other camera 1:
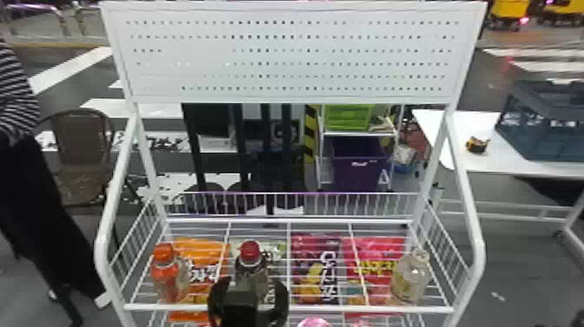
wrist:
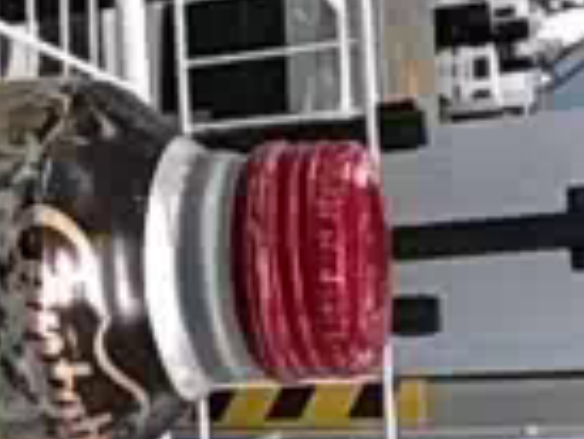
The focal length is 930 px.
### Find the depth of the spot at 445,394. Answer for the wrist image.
It's roughly 1.97 meters from the lens.

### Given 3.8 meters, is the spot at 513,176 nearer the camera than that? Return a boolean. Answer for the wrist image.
true

